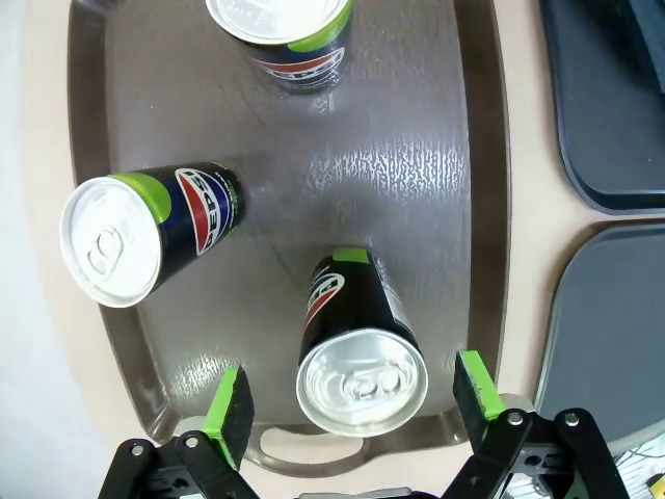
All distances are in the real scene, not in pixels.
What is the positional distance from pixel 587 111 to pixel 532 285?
5.48 inches

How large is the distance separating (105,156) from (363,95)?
186mm

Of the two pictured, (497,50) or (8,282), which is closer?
(497,50)

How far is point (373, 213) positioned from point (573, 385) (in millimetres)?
246

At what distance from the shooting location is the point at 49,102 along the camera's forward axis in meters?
0.23

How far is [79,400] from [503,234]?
16.39 inches

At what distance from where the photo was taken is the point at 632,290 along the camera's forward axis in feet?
0.84

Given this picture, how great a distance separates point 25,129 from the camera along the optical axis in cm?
23.1

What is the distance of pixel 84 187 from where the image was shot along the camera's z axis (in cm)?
12.3

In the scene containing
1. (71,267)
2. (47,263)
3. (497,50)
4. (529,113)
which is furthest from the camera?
(47,263)

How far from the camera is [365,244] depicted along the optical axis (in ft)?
0.82

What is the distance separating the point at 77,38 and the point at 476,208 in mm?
308

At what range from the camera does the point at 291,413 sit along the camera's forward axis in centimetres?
29.1

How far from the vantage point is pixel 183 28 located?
21.0 centimetres

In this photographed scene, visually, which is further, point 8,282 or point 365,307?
point 8,282

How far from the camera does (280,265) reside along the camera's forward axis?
0.835 ft

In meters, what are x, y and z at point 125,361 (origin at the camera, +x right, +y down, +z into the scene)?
(-0.166, 0.085, 0.262)

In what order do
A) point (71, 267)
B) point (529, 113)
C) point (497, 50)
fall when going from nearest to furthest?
point (71, 267) → point (497, 50) → point (529, 113)

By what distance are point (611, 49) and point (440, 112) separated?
0.17m

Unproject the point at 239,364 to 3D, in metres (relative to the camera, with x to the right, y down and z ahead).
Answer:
(-0.072, 0.085, 0.278)

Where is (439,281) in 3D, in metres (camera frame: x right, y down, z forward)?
(0.074, 0.018, 0.254)

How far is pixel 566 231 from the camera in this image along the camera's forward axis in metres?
0.24

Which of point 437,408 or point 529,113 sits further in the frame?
point 437,408
